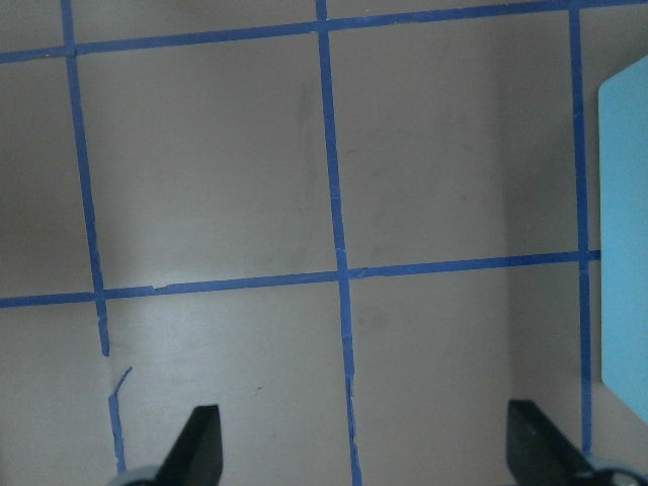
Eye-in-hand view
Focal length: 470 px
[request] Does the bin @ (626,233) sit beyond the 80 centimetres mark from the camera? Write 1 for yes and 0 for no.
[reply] 0
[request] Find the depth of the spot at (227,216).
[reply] 46 centimetres.
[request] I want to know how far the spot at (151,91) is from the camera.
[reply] 45 centimetres.
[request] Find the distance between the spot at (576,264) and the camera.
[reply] 47 centimetres.
